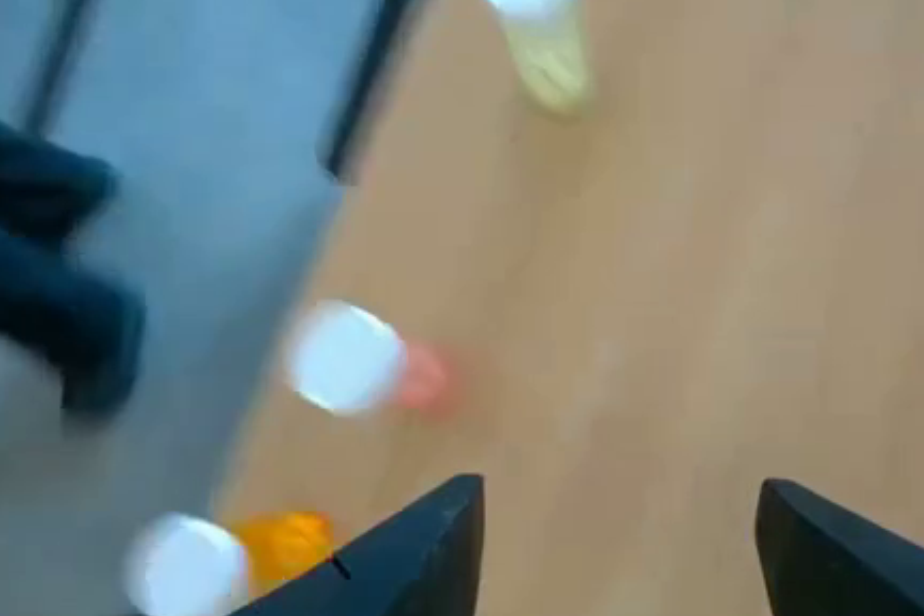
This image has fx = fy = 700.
Teleop here, how wide is the white cap at pixel x=345, y=364 so I can set the jaws, in mm? Just the number.
=> 28
Depth reading at the white cap at pixel x=345, y=364, in mm? Just the number.
=> 172
